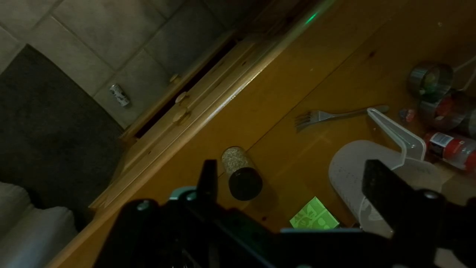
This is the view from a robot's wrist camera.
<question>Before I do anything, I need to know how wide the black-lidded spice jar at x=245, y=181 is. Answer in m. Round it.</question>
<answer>0.04 metres</answer>
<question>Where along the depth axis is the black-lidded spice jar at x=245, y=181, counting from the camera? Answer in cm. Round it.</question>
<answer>36 centimetres</answer>
